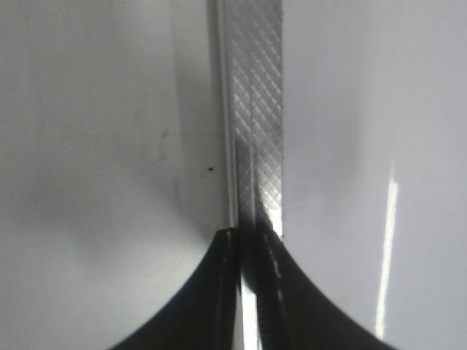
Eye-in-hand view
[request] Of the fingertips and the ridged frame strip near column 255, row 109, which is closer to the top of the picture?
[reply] The ridged frame strip near column 255, row 109.
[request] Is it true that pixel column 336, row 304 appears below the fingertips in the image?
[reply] Yes.
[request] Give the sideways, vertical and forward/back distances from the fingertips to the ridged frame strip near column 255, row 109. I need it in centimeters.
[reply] Right: 0.3 cm, up: 5.4 cm, back: 0.1 cm.
